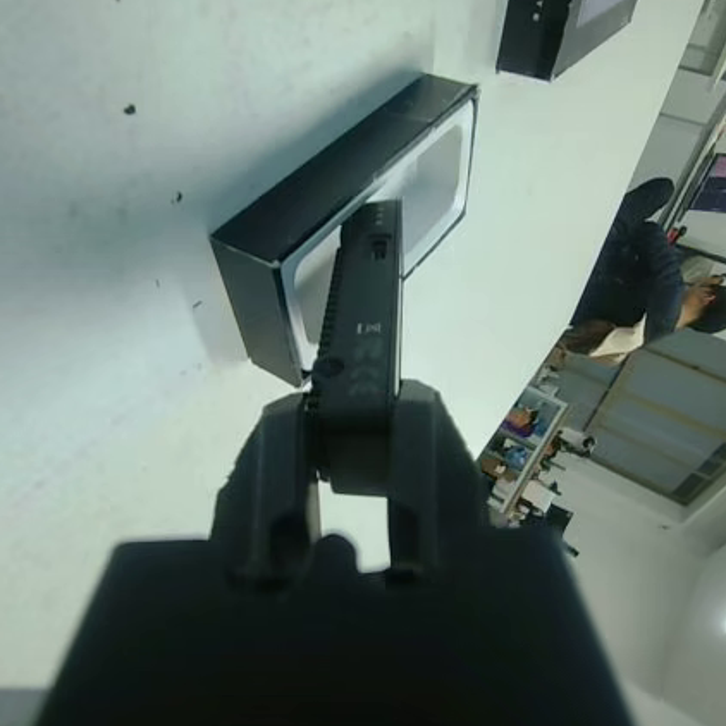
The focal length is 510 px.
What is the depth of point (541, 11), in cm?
19.4
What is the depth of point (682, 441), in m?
4.64
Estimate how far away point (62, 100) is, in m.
0.09
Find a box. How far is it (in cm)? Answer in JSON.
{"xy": [408, 153], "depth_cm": 15.0}
